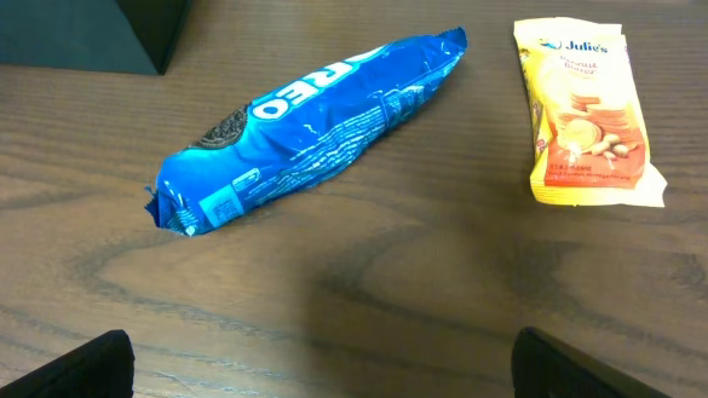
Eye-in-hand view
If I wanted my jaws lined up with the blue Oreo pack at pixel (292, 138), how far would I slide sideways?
left: 0.5 inches

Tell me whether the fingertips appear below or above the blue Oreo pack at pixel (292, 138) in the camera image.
below

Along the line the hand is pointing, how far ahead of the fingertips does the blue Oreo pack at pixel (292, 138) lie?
approximately 4.7 inches

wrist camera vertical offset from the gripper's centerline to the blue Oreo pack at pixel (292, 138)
up: 1.0 inches

